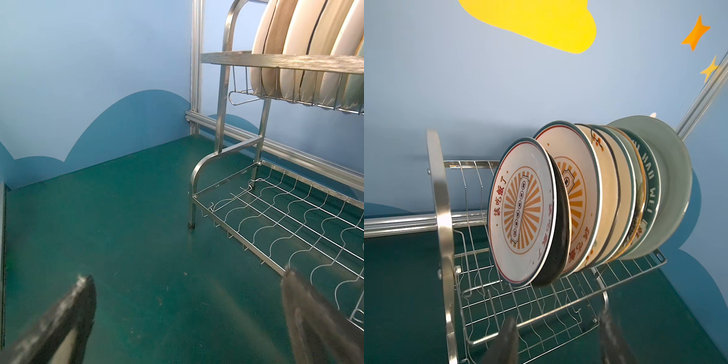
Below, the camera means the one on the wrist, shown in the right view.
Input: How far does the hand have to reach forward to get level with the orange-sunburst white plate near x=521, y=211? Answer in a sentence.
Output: In the gripper's forward direction, the gap from the tips to the orange-sunburst white plate near x=521, y=211 measures 18.0 cm.
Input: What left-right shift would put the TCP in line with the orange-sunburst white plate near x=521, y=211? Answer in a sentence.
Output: To line the gripper up with the orange-sunburst white plate near x=521, y=211, it needs to move 4.9 cm to the left.
